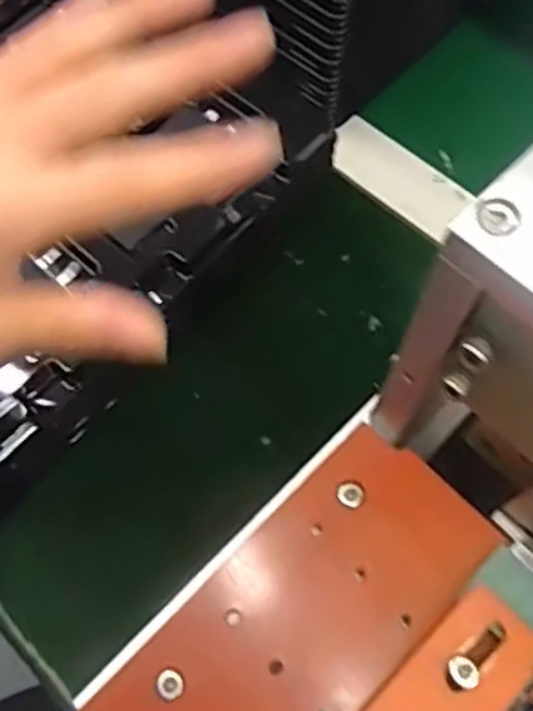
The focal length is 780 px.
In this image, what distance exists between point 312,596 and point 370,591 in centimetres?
1.9

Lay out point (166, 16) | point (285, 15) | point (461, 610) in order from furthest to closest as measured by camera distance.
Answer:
point (285, 15)
point (461, 610)
point (166, 16)

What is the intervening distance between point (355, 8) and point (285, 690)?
319mm

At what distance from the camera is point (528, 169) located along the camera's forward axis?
0.174 meters

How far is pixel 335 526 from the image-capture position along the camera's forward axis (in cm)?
28.1

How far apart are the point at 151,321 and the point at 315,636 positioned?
0.121m

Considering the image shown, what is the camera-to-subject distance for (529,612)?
0.262 meters

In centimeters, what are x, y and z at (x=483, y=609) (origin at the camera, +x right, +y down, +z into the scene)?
(6.7, 7.7, 25.9)

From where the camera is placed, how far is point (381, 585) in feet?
0.907

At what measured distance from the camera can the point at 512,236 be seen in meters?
0.168

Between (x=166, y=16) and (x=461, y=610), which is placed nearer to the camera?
(x=166, y=16)

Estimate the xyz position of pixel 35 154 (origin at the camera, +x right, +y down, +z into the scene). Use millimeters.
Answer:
(-65, -57, 212)

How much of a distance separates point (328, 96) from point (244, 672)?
312 mm

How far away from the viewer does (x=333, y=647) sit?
27.0 centimetres

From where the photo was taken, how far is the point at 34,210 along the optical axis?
211mm

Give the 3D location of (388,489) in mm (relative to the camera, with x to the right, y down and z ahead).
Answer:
(42, 45, 285)

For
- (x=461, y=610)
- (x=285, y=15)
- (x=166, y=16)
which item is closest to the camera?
(x=166, y=16)

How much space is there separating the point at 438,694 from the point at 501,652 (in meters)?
0.023

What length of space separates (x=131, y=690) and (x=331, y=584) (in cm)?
7.2

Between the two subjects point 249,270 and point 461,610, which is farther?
point 249,270

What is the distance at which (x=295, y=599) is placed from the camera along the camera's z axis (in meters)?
0.274

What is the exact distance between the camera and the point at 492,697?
24.9 cm
